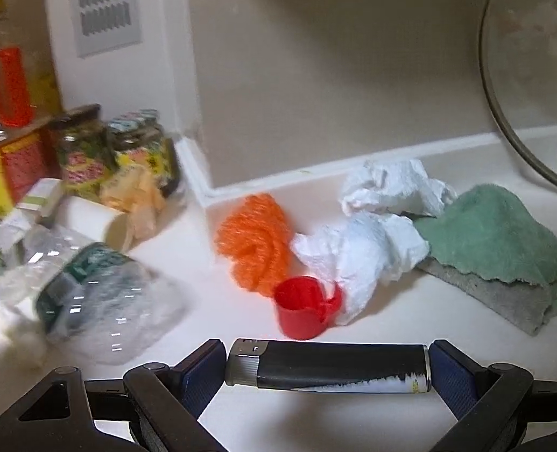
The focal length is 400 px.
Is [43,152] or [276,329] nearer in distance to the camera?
[276,329]

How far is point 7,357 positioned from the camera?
0.820 feet

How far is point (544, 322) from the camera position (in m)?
0.220

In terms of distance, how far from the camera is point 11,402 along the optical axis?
21.1 centimetres

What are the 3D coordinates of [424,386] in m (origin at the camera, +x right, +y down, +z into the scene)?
(0.047, 0.053, 0.118)

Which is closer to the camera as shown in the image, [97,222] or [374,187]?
[374,187]

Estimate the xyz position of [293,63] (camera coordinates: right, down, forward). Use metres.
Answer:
(0.009, -0.123, 0.289)

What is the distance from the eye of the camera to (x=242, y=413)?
0.654 ft

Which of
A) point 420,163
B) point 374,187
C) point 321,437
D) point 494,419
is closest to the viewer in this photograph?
point 494,419

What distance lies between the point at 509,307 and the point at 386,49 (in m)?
0.226

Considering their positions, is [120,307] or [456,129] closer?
[120,307]

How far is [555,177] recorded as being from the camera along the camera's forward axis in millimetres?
361

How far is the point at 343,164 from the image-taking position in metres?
0.336

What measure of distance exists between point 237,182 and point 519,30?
33.9 cm

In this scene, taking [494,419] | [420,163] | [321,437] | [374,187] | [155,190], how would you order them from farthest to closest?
[155,190] → [420,163] → [374,187] → [321,437] → [494,419]

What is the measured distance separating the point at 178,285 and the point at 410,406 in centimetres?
19.5

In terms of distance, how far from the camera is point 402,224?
26.7 centimetres

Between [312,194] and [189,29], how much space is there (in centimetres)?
16.3

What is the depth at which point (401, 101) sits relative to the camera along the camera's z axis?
1.094ft

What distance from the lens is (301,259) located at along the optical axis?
0.273 meters

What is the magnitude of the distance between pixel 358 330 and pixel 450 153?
0.215 m

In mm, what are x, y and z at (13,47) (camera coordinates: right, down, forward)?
(-297, -200, 342)

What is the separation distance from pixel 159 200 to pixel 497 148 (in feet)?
1.177
